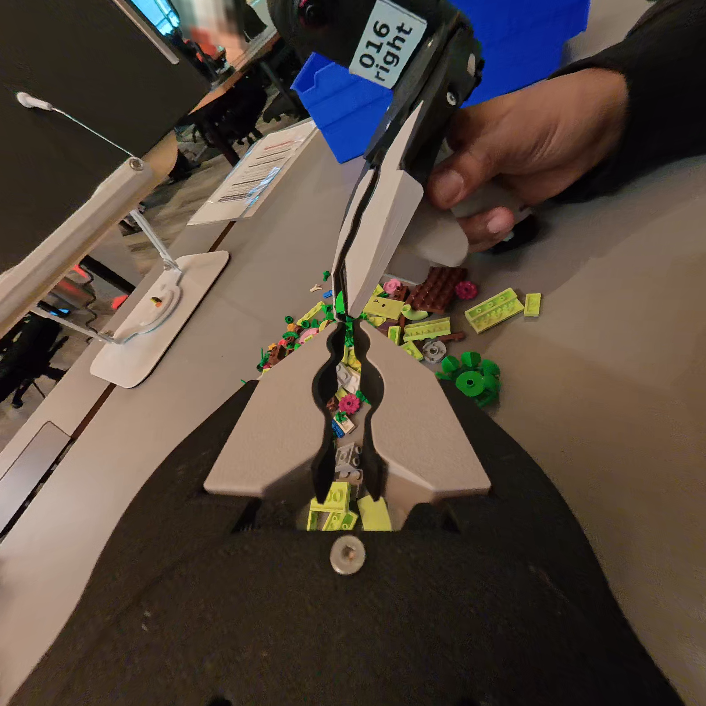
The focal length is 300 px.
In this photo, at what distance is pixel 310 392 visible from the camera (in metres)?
0.090

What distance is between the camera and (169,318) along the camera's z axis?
0.398 m

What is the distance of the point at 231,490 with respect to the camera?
0.064 metres

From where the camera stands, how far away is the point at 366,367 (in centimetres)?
10.6

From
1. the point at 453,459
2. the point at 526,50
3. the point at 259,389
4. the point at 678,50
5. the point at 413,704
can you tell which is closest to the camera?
the point at 413,704

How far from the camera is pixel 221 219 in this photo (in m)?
0.520

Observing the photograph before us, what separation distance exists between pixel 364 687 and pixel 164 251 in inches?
19.46

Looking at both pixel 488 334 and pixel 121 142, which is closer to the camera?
pixel 488 334

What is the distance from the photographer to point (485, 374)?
0.164m

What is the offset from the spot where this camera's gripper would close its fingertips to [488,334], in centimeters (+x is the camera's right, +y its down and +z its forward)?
(8.9, 0.2, 4.1)

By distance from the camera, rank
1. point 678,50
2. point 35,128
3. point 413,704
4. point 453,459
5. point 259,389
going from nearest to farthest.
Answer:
point 413,704
point 453,459
point 259,389
point 678,50
point 35,128

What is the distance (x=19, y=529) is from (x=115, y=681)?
1.418 ft

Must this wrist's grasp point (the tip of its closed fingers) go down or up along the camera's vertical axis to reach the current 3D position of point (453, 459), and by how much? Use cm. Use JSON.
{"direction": "down", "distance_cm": 4.0}

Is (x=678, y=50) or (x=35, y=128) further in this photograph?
(x=35, y=128)

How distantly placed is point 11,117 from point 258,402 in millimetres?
386

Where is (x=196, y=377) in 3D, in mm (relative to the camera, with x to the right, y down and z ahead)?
(-164, 26, 310)

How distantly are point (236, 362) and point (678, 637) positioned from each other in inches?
12.28

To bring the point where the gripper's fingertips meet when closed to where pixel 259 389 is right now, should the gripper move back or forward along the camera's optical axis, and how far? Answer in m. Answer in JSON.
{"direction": "back", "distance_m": 0.061}

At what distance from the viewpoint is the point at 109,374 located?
392 millimetres

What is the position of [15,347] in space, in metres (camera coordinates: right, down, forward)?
(-1.678, -0.028, 1.473)

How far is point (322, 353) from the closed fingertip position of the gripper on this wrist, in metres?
0.048

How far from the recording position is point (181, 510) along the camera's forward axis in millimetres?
60

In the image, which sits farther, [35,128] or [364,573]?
[35,128]

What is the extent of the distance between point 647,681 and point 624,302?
0.611 ft

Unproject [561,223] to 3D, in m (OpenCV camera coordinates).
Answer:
(0.151, -0.094, 0.214)

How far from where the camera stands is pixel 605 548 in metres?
0.123

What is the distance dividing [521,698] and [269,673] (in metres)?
0.032
